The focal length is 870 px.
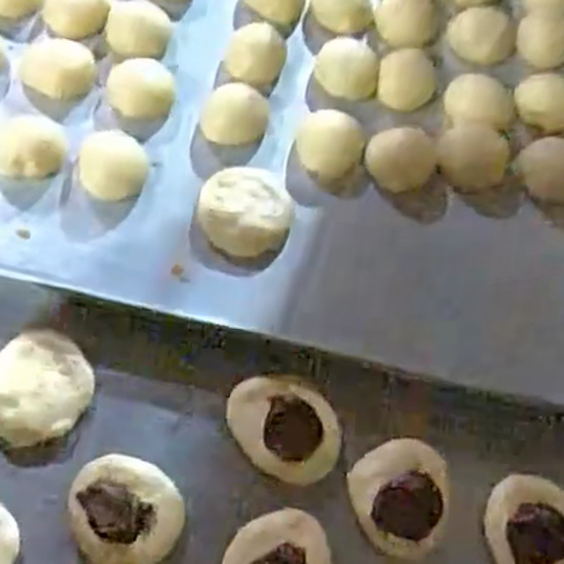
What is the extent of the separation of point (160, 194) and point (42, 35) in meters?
0.186

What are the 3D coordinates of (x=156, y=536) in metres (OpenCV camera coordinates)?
(-0.081, 0.161, 0.566)

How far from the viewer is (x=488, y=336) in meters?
0.650

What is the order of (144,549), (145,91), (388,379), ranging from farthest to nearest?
(145,91)
(388,379)
(144,549)

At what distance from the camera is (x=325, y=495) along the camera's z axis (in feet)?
1.942

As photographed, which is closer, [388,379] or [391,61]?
[388,379]

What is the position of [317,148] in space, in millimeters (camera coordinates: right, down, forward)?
(28, -109, 698)

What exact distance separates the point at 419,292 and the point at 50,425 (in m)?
0.286

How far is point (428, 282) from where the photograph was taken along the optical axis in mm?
673

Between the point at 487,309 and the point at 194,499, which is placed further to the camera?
the point at 487,309

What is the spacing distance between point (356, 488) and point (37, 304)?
0.842 ft

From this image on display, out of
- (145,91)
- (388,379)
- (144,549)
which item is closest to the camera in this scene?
(144,549)

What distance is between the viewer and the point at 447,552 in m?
0.588

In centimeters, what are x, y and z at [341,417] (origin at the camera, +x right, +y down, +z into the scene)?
(4.0, 9.2, 61.2)

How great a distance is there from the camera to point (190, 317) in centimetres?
62.3

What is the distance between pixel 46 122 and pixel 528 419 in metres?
0.426

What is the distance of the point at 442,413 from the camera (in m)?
0.624

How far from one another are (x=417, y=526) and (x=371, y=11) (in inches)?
17.57

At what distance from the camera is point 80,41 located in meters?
0.719

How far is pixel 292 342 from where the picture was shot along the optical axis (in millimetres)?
629

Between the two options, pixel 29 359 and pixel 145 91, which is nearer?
pixel 29 359

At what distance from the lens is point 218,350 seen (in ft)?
2.041

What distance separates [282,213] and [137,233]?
114 mm
